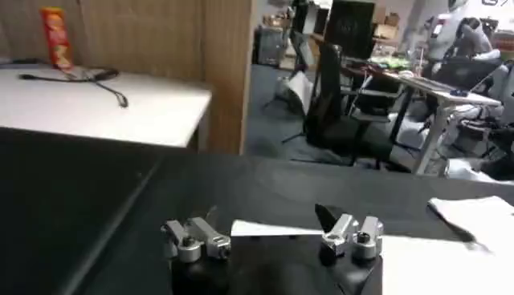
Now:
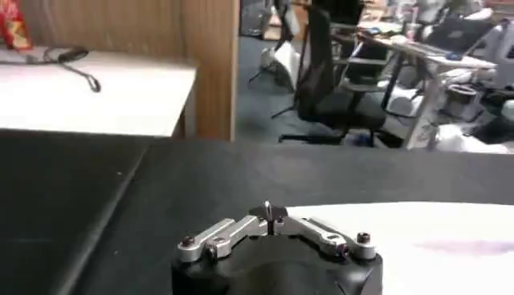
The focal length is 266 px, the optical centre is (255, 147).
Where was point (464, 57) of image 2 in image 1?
[469, 93]
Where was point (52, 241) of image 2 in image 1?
[84, 221]
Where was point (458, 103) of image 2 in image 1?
[469, 138]
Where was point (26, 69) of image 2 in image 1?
[66, 85]
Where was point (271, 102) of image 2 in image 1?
[281, 127]
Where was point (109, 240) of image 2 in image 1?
[128, 225]
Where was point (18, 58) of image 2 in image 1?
[60, 76]
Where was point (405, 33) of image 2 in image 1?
[413, 68]
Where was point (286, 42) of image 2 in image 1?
[300, 72]
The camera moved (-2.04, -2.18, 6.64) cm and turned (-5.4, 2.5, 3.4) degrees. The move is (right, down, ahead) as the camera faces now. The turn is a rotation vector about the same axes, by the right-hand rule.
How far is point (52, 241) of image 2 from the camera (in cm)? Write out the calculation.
Same point in image 1: (84, 221)
Lens distortion: small
Without the rotation = (84, 221) rotated by (5.4, -2.5, -3.4) degrees = (75, 207)
Shift in y = 207 - 241 = -34 px
Pixels from centre = 207 - 147 = 60 px
Depth = (focal length * move down - pixels from centre * move ahead) / shift = (266 * (-2.18) - 60 * 6.64) / (-34) = (-579.88 - 398.4) / (-34) = -978.28 / (-34) = 28.8 cm
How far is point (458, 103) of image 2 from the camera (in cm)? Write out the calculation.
Same point in image 1: (469, 138)
Lens distortion: small
Without the rotation = (469, 138) rotated by (5.4, -2.5, -3.4) degrees = (451, 101)
Shift in x = 451 - 458 = -7 px, too small to triangulate
Depth by eye ≈ 281.1 cm
